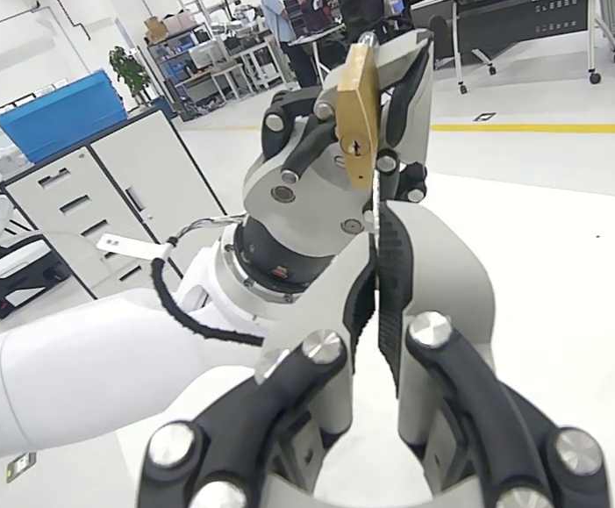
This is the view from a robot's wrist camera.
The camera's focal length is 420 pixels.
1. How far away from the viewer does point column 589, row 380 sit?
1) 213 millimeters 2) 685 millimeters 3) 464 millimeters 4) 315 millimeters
4
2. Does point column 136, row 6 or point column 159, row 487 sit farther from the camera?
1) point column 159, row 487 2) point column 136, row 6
2
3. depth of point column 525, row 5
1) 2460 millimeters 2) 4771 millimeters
1
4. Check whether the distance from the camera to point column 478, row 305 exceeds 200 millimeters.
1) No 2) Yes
1
